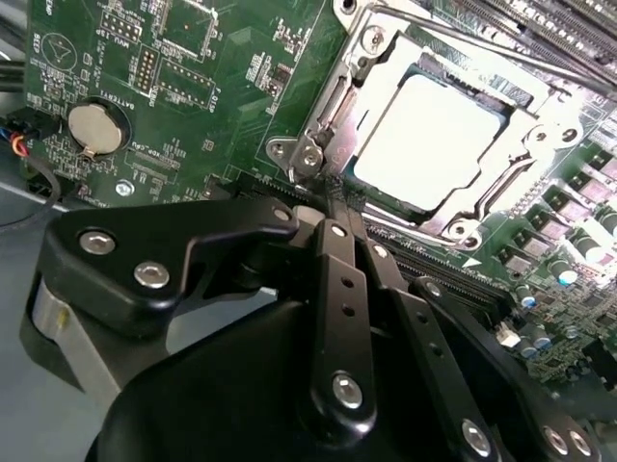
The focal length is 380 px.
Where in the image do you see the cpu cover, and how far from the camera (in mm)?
[381,83], 128 mm

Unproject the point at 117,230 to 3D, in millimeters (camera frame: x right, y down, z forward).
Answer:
(-39, 0, 78)

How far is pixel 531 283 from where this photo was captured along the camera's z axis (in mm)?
182

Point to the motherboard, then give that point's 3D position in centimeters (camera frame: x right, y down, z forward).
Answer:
[221, 66], at (-3.0, -5.8, 13.5)

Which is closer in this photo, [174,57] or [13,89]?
[174,57]

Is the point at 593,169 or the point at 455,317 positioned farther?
the point at 593,169

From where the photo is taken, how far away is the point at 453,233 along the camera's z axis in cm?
16.0

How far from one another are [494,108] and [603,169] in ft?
0.17

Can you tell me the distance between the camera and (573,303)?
0.19 metres

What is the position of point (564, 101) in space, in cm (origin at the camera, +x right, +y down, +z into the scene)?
(8.9, -4.4, 13.1)

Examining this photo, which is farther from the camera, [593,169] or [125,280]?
[593,169]

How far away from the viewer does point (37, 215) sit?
0.14 m

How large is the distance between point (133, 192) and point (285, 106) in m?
0.08

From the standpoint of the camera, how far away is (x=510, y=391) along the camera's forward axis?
88mm

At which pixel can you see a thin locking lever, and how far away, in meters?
(496, 197), 0.152 meters

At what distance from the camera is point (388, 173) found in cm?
14.5

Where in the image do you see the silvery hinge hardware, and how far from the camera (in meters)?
(311, 155), 0.145 meters

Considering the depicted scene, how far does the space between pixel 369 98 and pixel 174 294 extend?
0.310ft

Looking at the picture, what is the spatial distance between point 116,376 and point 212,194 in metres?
0.09

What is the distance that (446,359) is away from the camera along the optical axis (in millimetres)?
82

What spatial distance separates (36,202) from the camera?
16.0 cm
